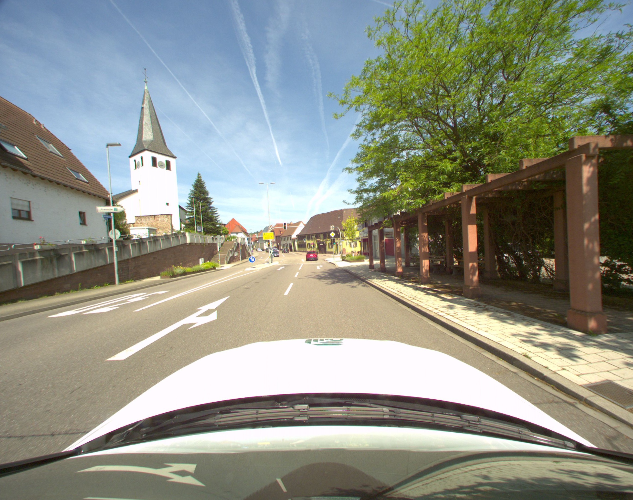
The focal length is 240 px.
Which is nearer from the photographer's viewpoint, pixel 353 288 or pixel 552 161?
pixel 552 161

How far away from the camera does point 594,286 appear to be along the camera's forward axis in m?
6.13

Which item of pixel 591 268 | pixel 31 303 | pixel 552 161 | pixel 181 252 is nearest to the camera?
pixel 552 161

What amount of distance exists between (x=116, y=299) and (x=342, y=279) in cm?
963

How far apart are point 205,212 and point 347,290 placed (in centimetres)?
5271

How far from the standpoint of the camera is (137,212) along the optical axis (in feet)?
162

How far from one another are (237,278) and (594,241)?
1442 centimetres

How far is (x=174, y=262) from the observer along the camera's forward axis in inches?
973

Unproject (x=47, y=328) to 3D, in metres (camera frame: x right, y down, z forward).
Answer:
(-6.04, 1.74, 5.23)

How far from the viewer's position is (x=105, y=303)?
8.29 meters

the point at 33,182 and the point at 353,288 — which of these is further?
the point at 33,182

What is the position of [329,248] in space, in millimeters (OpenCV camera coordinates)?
(2373, 109, 66786)

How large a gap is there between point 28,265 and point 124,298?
13.0ft

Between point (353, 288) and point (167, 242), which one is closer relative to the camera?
point (353, 288)

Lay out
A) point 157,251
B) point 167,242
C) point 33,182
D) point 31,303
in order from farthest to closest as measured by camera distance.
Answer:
point 167,242 → point 157,251 → point 33,182 → point 31,303

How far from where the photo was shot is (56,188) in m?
16.2

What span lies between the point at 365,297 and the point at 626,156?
6.09m

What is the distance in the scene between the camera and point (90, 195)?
63.1 ft

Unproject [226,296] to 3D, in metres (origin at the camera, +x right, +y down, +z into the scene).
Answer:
(-3.24, 1.64, 8.16)

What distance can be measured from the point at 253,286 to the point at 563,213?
1050 cm

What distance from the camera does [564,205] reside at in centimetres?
628

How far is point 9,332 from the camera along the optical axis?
5000 mm

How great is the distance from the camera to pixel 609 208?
520 centimetres
